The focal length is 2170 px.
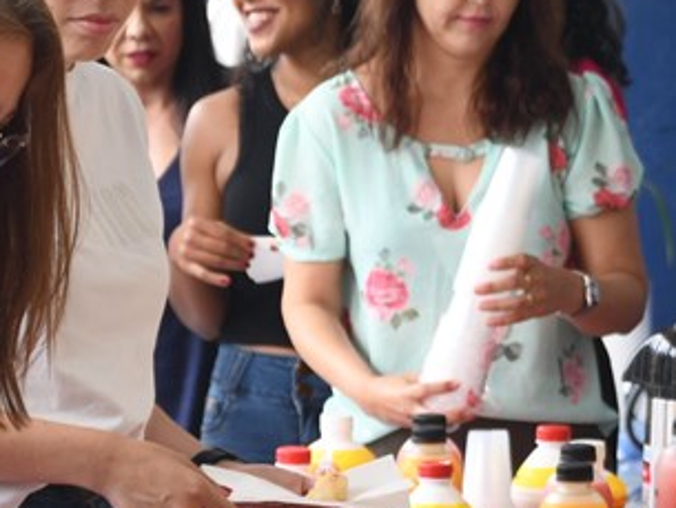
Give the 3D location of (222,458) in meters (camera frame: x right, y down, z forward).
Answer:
(-0.13, 0.22, 2.36)

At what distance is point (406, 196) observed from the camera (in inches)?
125

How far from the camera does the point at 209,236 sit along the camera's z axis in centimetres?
358

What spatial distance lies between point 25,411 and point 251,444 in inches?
59.3

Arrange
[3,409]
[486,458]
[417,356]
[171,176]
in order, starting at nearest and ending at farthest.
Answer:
[3,409], [486,458], [417,356], [171,176]

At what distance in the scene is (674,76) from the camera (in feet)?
27.6

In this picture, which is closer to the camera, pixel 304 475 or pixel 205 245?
pixel 304 475

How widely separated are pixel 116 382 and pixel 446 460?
37 centimetres

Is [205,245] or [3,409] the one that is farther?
[205,245]

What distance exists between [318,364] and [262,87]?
75 cm

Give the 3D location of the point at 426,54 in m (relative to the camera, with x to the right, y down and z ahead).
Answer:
(0.13, -0.30, 3.27)

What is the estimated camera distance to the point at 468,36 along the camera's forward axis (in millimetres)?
3196

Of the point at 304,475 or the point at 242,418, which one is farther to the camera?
the point at 242,418

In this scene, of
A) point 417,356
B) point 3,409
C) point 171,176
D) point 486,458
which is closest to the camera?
point 3,409

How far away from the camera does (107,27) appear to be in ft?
7.49

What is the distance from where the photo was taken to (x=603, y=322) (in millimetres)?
3119

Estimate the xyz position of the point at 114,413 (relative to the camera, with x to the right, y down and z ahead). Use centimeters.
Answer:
(-24, 17, 229)

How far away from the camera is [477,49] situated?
321cm

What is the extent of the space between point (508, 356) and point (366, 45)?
522 mm

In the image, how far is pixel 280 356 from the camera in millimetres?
3539

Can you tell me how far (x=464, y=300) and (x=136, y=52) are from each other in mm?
1228

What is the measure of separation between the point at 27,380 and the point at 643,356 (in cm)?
82

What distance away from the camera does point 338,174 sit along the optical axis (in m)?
3.22
